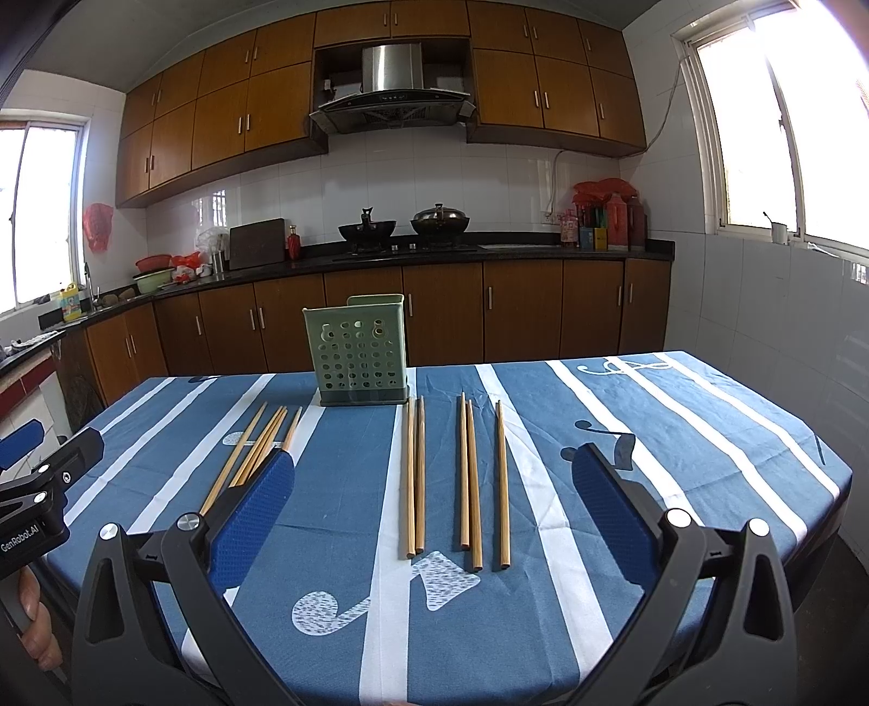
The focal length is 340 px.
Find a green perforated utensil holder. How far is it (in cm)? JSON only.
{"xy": [357, 341], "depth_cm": 43.8}
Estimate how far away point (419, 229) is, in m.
1.731
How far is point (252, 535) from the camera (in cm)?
7.4
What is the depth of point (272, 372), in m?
1.666
